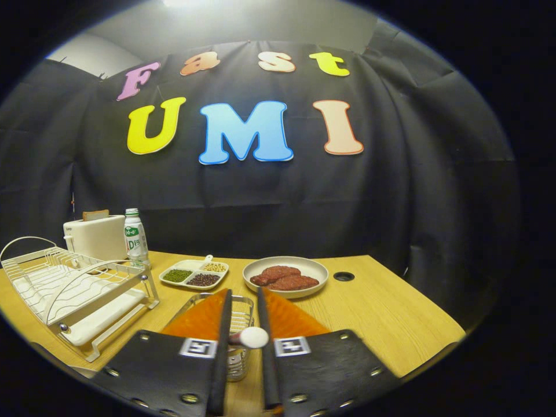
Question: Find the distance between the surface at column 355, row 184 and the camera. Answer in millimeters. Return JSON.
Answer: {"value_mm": 691}

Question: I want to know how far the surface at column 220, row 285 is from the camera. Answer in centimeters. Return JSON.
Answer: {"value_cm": 39.0}

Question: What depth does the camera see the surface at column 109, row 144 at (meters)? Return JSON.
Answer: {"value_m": 0.596}

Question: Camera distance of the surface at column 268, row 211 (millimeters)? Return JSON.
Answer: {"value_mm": 681}

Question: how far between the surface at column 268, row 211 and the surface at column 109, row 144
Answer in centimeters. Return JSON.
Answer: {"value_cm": 85.9}

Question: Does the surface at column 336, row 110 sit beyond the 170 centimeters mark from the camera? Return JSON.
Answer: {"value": false}

